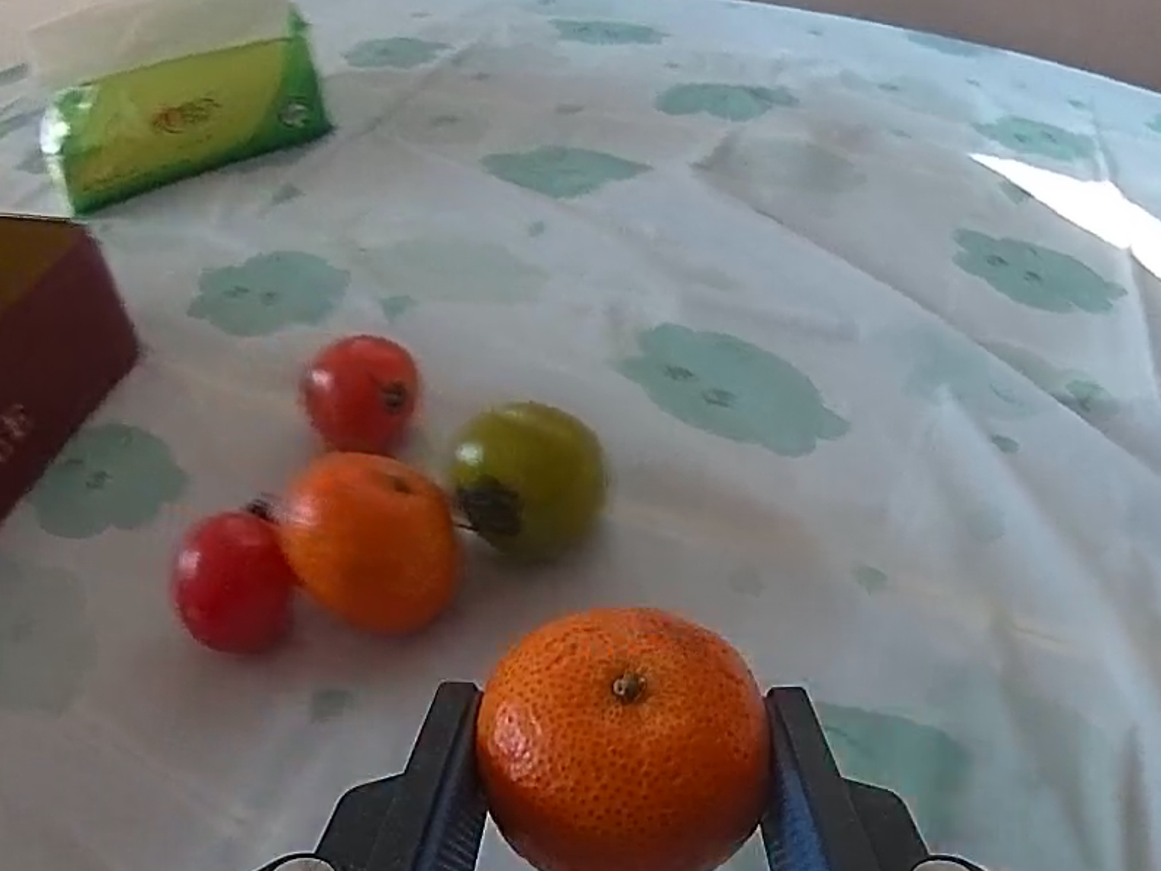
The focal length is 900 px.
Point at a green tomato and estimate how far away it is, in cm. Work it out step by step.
Location: (527, 465)
Edge pixels: (528, 402), (528, 561)
Apparent size = 561 - 402 = 159 px
Physical size: about 3.5 cm
Distance = focal length * physical size / apparent size = 900 * 3.5 / 159 = 19.8 cm
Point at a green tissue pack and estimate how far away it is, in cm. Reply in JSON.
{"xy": [171, 82], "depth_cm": 33.7}
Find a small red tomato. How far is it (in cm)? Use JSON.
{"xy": [358, 392], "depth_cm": 22.4}
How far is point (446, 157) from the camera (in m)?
0.363
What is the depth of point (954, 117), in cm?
38.9
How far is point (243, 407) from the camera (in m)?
0.255
